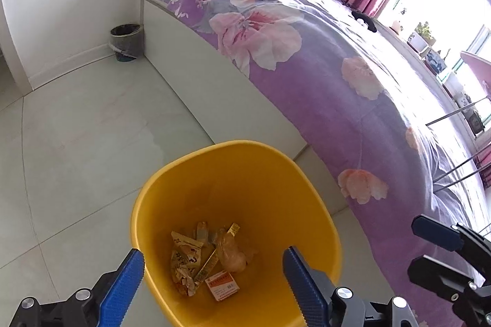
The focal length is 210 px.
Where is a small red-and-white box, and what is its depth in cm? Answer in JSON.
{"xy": [223, 285], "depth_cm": 37.4}
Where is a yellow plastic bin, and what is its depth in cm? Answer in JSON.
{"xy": [160, 191], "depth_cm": 23.2}
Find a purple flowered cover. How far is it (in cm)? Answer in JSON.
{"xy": [336, 80], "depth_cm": 23.8}
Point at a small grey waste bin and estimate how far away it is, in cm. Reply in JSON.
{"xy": [126, 40], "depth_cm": 69.1}
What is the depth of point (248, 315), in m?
0.265
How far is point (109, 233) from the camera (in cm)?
52.9
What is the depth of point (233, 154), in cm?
25.9
